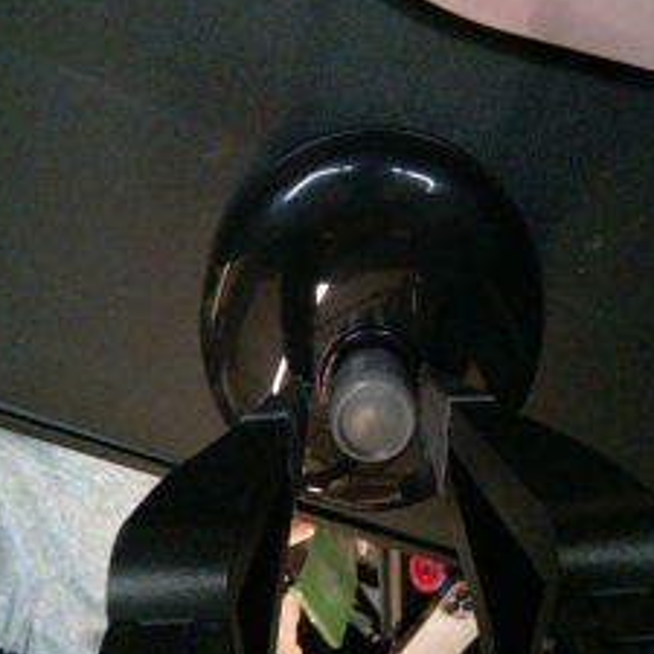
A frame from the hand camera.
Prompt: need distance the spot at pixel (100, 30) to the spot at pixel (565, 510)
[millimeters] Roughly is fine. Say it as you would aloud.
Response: One hundred forty millimetres

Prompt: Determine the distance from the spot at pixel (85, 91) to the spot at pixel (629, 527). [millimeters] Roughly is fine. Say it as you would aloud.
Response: One hundred fifty-two millimetres

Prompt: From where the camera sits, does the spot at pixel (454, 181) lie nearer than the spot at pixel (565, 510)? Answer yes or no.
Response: No

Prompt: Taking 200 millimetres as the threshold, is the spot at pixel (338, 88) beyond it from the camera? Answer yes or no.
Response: No

